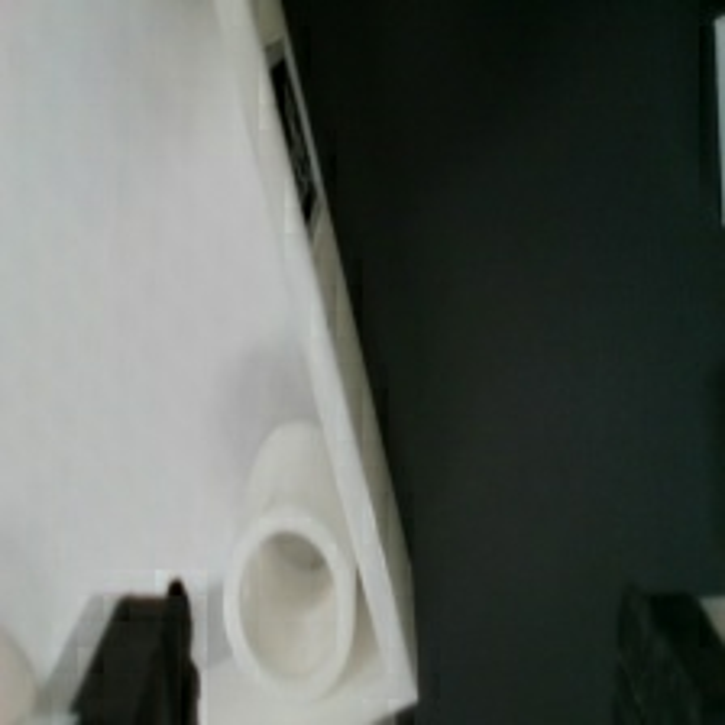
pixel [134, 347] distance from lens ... 14.4 centimetres.
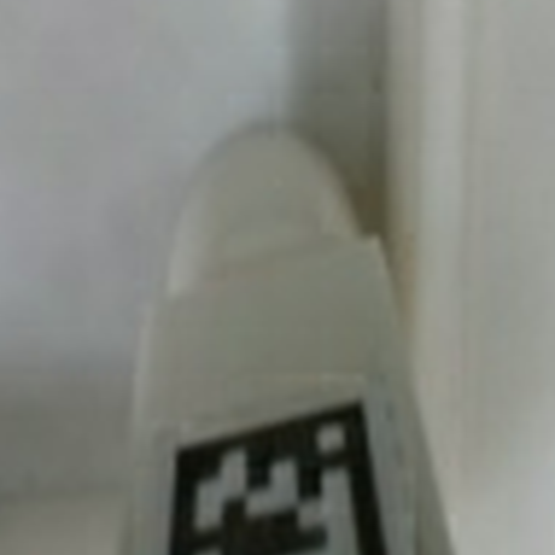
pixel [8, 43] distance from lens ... 14.1 centimetres.
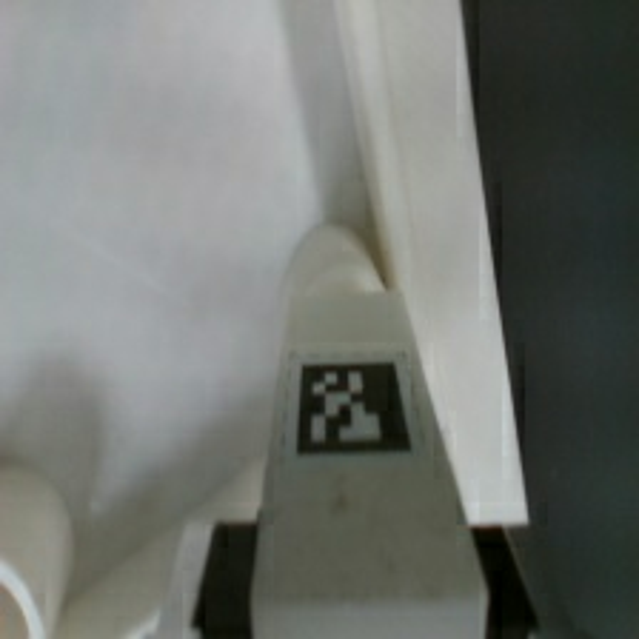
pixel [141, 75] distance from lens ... 13.3 centimetres.
